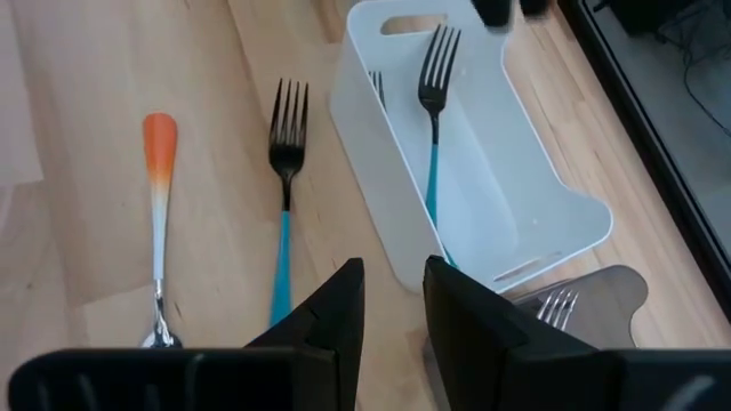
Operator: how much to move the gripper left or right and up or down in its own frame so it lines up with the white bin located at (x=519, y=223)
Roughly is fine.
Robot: Right: 123 mm and down: 68 mm.
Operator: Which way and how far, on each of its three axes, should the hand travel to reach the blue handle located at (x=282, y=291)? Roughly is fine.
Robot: Left: 63 mm, down: 81 mm and forward: 111 mm.
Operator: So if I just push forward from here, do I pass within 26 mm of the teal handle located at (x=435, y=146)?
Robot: No.
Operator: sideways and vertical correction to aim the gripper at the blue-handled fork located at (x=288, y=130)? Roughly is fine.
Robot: Left: 67 mm and up: 12 mm.
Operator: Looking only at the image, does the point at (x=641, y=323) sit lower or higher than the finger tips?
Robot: Lower.
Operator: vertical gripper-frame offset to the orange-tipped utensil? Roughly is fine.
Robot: Up: 21 mm.
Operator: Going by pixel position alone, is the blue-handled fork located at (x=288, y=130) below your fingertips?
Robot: No.
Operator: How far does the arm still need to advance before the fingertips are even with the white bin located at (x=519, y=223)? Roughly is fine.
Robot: 195 mm.
